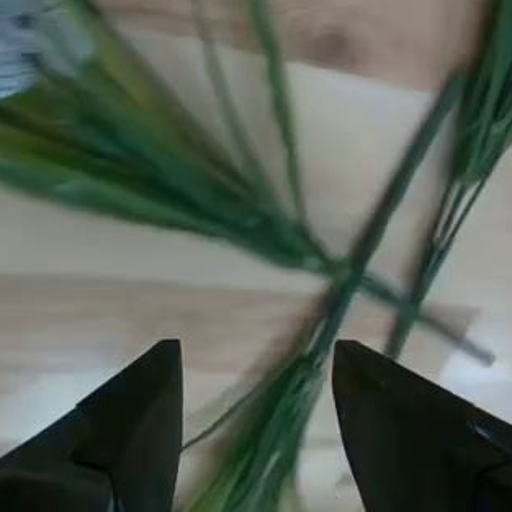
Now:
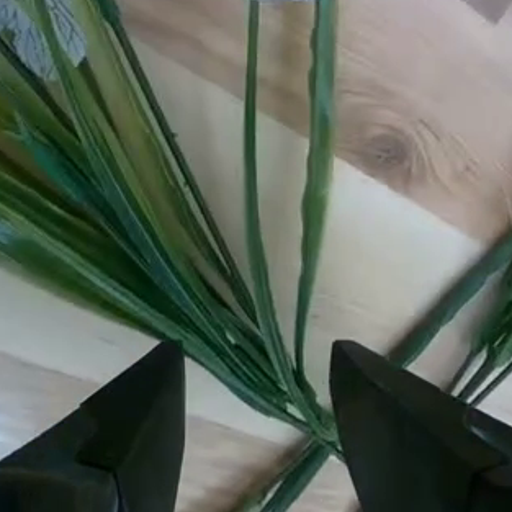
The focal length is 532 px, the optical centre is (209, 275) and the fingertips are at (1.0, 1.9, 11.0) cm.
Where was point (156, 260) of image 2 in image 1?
[179, 177]
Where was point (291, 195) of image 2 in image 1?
[263, 103]
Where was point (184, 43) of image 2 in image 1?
[152, 14]
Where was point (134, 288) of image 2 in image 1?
[166, 202]
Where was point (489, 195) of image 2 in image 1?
[427, 54]
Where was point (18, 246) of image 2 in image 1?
[84, 195]
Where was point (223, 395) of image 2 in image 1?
[253, 267]
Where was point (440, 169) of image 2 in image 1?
[380, 46]
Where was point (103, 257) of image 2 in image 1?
[141, 185]
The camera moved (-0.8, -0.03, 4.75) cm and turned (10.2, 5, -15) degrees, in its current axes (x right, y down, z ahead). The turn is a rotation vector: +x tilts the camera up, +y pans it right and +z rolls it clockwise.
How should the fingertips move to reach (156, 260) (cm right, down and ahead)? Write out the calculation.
Same point in image 1: (179, 177)
Lens distortion: small
Without the rotation = (179, 177) rotated by (-10.2, -5, 15) degrees = (147, 261)
Disparity in x = 147 - 156 = -9 px, too small to triangulate
Depth ≈ 13.4 cm
Right of the camera = (x - centre x) × depth / focal length = (156 - 209) × 13.4 / 532 = -1.3 cm
Down from the camera = (y - centre y) × depth / focal length = (260 - 275) × 13.4 / 532 = -0.4 cm
Offset = (right, down, depth) - fingertips = (-1.3, -0.4, 13.4) - (1.0, 1.9, 11.0) = (-2.3, -2.3, 2.4) cm
If I closed now, would that point be between the fingertips? no
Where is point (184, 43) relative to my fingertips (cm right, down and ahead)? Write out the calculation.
Same point in image 1: (152, 14)
Lens distortion: small
Without the rotation = (152, 14) rotated by (-10.2, -5, 15) degrees = (164, 110)
Disparity in y = 110 - 43 = 67 px
Pixels from centre = 110 - 275 = -165 px
Depth = (focal length × move down - pixels from centre × move ahead) / disparity = (532 × (-0.03) - (-165) × 4.75) / 67 = (-15.96 - (-783.75)) / 67 = 767.79 / 67 = 11.5 cm
Right of the camera = (x - centre x) × depth / focal length = (184 - 209) × 11.5 / 532 = -0.5 cm
Down from the camera = (y - centre y) × depth / focal length = (43 - 275) × 11.5 / 532 = -5.0 cm
Offset = (right, down, depth) - fingertips = (-0.5, -5.0, 11.5) - (1.0, 1.9, 11.0) = (-1.5, -6.9, 0.5) cm
If I closed now, would that point be between the fingertips? no
